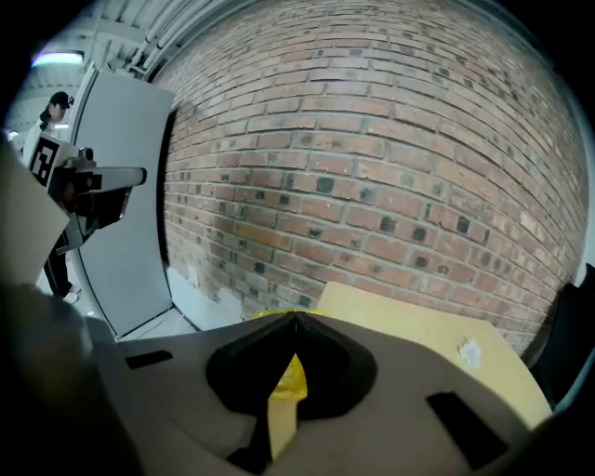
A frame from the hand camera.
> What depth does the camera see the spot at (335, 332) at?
around 7.5 centimeters
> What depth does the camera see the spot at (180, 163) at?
around 54.9 centimeters
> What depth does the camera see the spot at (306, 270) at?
around 41.2 centimeters
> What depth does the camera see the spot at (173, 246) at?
around 72.6 centimeters
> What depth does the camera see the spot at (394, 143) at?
around 25.5 centimeters
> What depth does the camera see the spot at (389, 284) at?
around 33.0 centimeters
